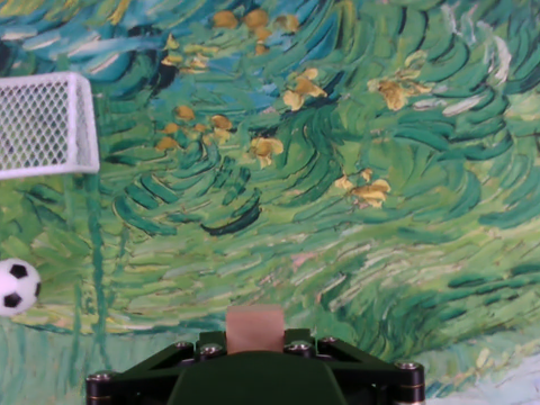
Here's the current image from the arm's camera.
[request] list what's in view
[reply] A toy soccer ball, a small white goal with a net, a pinkish-tan block-like piece, a black gripper and a painterly green surface with yellow flowers.
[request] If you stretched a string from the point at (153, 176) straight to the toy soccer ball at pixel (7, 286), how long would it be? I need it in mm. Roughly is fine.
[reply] 110mm
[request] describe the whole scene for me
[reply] A black gripper comes in from the bottom edge with a pinkish-tan block-like piece at its tip. The surface below has a swirling green, blue and yellow print that looks like a thick-brushed painting. A small white goal with a net sits at the left edge, with a black and white soccer ball further down the same side.
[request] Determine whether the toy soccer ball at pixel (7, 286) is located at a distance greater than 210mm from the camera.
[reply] yes
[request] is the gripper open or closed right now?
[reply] It looks closed on a pinkish block-like object at the bottom of the frame.
